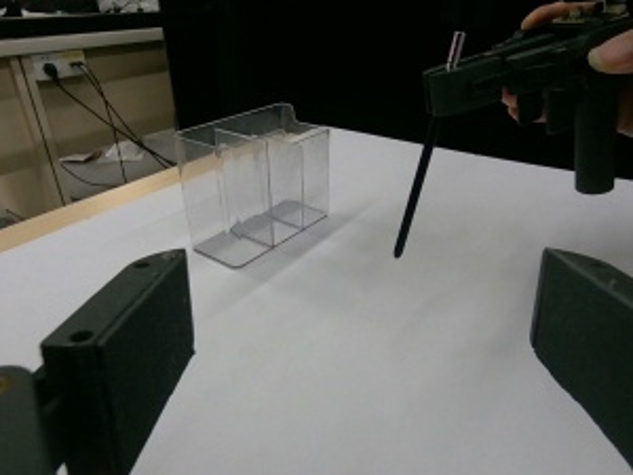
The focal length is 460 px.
[request] How far is the surface at (572, 357) located from the surface at (47, 36)?
A. 161.4 cm B. 94.6 cm
[reply] A.
[request] How far is the surface at (117, 24) located from the surface at (606, 104)?
A. 154.4 cm B. 70.7 cm
[reply] A.
[request] How far is the surface at (15, 212) located from the surface at (294, 324)?
A. 184.2 cm B. 84.3 cm C. 17.7 cm D. 38.6 cm
[reply] A.
[request] Depth to the surface at (606, 104), please.
A. 13.9 cm B. 7.1 cm C. 27.5 cm
[reply] C.
[request] The surface at (294, 324) — depth?
A. 30.9 cm B. 51.4 cm
[reply] A.
[request] In this picture, how far from the camera is the surface at (47, 36)?
A. 133.8 cm B. 273.3 cm
[reply] A.
